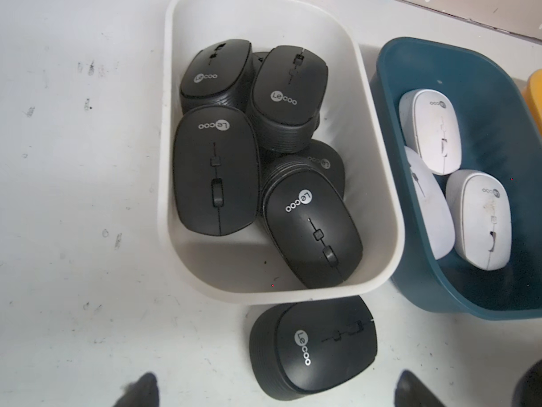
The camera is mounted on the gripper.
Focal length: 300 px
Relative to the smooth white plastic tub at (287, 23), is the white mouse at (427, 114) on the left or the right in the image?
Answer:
Right
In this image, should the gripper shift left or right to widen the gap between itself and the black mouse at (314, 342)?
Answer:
Left
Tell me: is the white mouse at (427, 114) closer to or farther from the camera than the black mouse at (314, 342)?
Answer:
Farther
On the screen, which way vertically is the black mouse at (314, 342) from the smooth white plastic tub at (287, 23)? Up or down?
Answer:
Down
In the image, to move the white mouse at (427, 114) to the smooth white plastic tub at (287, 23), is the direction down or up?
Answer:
Up
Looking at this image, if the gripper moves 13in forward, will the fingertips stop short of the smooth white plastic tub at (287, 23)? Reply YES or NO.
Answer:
NO
